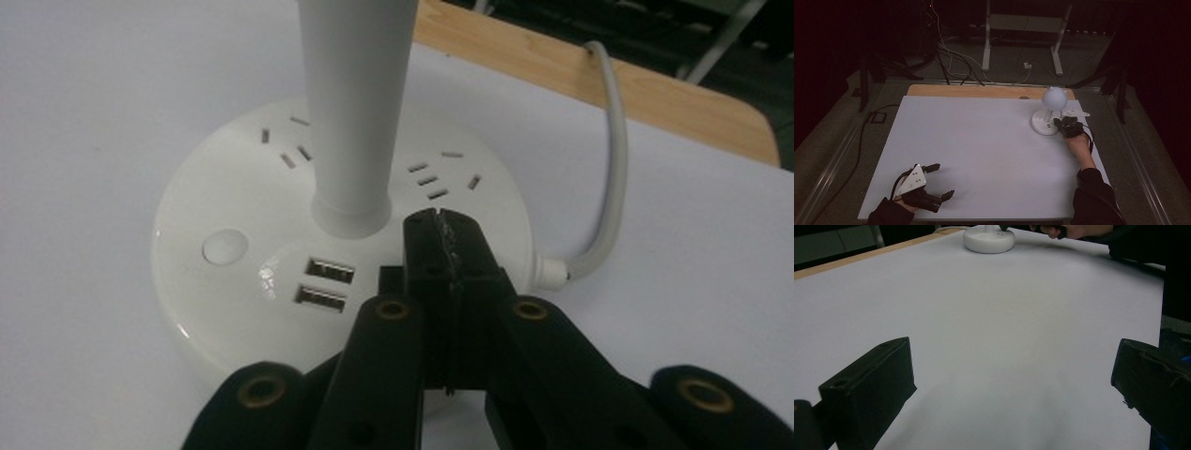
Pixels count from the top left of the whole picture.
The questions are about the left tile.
Q: Jaw opening for the round button at (x=225, y=247)? I need it in inches. Return JSON.
A: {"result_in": 0.5}
Q: Tell me the distance between the camera and the round button at (x=225, y=247). I need it in inches. Return JSON.
A: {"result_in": 4.5}
